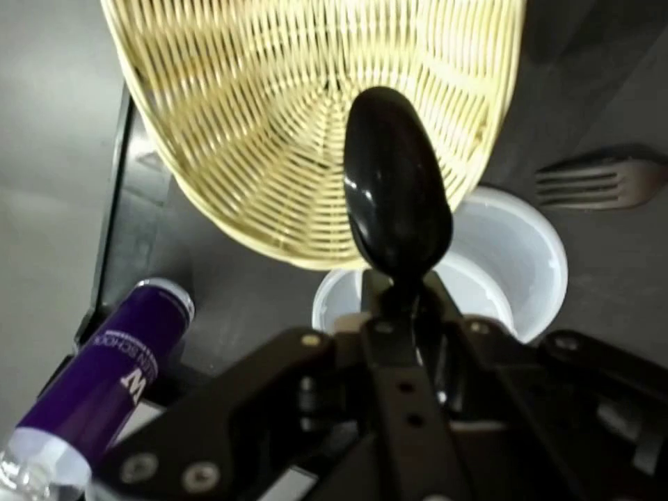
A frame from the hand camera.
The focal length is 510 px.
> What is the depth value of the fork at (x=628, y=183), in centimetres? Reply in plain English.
In this image, the depth of the fork at (x=628, y=183) is roughly 26cm.
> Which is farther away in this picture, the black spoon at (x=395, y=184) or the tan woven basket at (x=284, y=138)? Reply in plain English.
Measured from the camera, the farther of the black spoon at (x=395, y=184) and the tan woven basket at (x=284, y=138) is the tan woven basket.
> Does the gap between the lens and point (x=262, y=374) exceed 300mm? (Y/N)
N.
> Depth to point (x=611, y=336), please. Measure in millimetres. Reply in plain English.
Relative to the camera, point (x=611, y=336) sits at a depth of 308mm.
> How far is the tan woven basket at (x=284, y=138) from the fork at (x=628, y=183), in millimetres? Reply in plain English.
Straight-line distance, the tan woven basket at (x=284, y=138) to the fork at (x=628, y=183): 175mm.
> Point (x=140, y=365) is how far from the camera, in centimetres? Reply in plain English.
Point (x=140, y=365) has a depth from the camera of 30cm.
